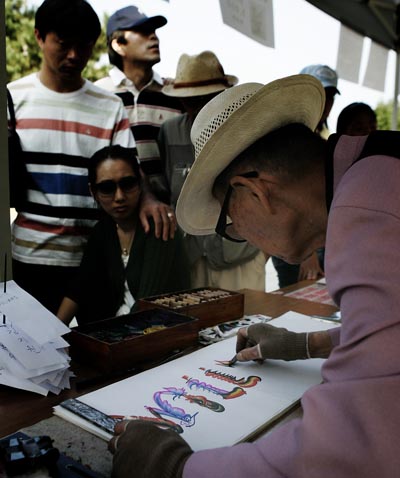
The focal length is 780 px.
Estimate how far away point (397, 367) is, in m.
1.307
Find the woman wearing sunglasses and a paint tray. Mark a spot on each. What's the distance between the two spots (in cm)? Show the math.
Woman wearing sunglasses: pixel (121, 246), depth ~ 251.0 cm
Paint tray: pixel (132, 339), depth ~ 177.4 cm
Gap across the image ~ 22.8 cm
Depth gap = 251.0 - 177.4 = 73.6 cm
Distance = sqrt(gap across the image**2 + depth gap**2) = sqrt(22.8**2 + 73.6**2) = 77.1 cm
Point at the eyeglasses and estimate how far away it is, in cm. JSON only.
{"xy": [223, 214], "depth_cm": 171.5}
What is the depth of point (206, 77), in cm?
282.7
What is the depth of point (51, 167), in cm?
248.9
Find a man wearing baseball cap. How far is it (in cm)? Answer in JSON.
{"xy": [140, 85], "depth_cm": 296.7}
